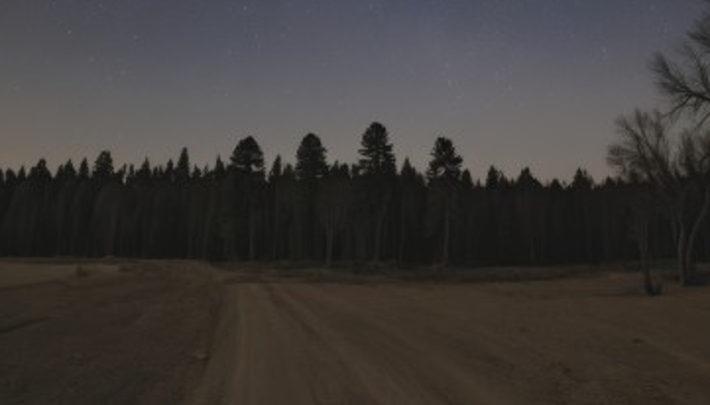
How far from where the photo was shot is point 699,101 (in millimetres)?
20267

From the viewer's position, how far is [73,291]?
22913 mm

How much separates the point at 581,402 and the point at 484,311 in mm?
10907

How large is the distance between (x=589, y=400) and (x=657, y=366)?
9.10 ft

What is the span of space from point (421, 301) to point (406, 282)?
1745cm

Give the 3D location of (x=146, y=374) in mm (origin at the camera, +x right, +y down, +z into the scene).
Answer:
(-3582, 2988, 9785)

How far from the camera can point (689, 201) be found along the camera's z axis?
3742cm

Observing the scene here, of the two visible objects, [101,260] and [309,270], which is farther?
[101,260]

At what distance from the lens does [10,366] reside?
10095 millimetres

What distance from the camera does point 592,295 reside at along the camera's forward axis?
979 inches

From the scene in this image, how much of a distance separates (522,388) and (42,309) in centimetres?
1524

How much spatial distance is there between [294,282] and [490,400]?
31.2m

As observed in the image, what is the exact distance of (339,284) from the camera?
1411 inches

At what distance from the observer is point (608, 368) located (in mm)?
9111

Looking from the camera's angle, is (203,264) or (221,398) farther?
(203,264)

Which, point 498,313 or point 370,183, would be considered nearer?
point 498,313

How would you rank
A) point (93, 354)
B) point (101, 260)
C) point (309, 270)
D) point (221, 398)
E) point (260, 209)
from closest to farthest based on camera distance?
1. point (221, 398)
2. point (93, 354)
3. point (309, 270)
4. point (101, 260)
5. point (260, 209)

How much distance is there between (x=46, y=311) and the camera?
55.6 ft

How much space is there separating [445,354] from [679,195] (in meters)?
25.9

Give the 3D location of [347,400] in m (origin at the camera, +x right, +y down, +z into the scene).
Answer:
(-0.06, 2.87, 7.84)

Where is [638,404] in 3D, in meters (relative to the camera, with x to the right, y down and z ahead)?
(3.96, 2.80, 7.02)

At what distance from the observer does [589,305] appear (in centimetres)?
1934

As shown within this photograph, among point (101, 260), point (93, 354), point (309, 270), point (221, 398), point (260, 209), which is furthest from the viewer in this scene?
point (260, 209)
